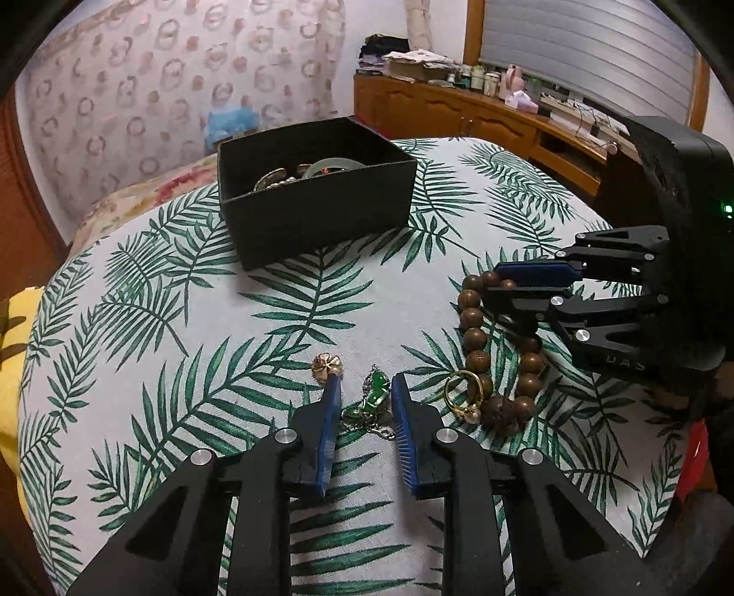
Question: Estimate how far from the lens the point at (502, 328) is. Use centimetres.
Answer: That's 15.8 cm.

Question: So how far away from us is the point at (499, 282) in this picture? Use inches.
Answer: Roughly 6.5 in from the viewpoint.

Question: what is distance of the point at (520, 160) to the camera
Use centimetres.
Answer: The point at (520, 160) sits about 33.6 cm away.

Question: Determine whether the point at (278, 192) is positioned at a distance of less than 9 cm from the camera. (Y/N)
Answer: N

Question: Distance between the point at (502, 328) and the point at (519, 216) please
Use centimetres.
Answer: About 14.6 cm, straight-line.

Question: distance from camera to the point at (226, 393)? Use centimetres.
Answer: About 12.8 cm.

